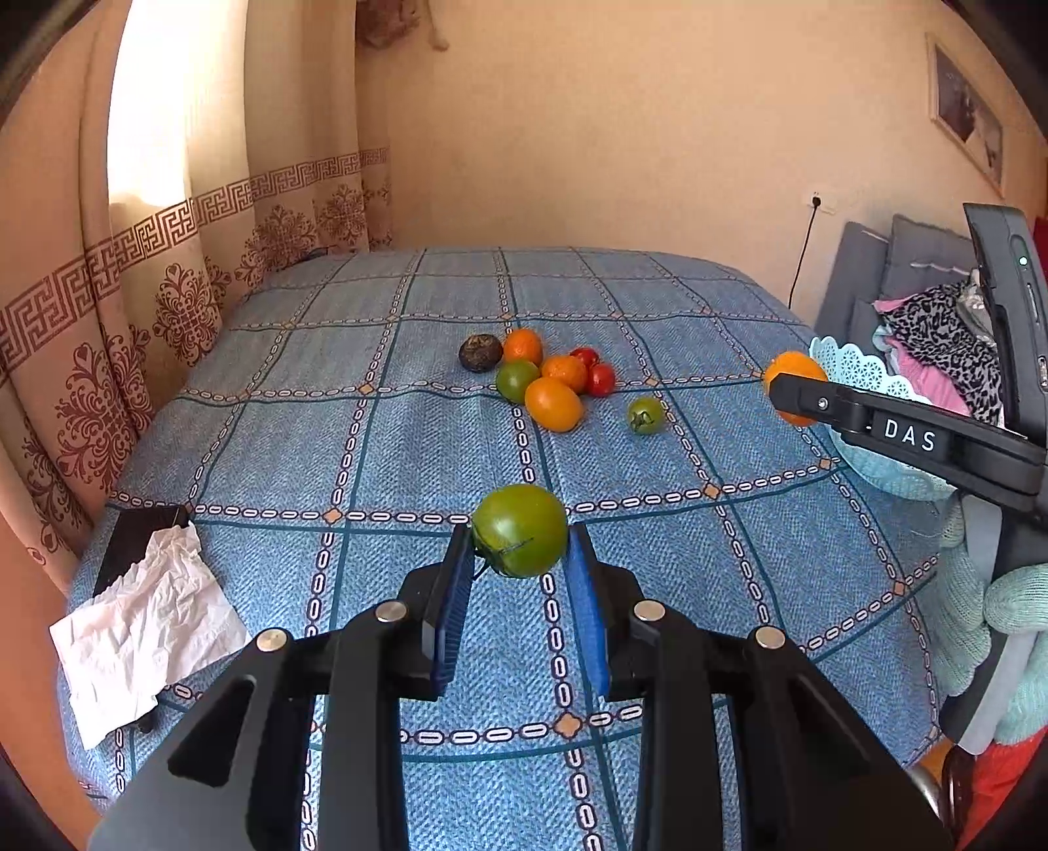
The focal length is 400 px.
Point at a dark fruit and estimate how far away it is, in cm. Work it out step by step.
Location: (480, 352)
Edges: (457, 353), (502, 353)
Size in the image = 502 - 457 = 45 px
True size ≈ 4.0 cm
Distance from the camera = focal length * true size / size in the image = 400 * 4.0 / 45 = 35.6 cm
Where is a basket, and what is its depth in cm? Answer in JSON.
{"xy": [859, 370], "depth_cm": 32.7}
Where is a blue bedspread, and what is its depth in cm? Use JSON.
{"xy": [367, 459], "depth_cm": 26.7}
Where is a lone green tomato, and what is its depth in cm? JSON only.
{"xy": [646, 416], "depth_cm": 29.0}
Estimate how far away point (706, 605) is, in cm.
20.0
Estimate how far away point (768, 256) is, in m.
1.21
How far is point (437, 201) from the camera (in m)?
1.10
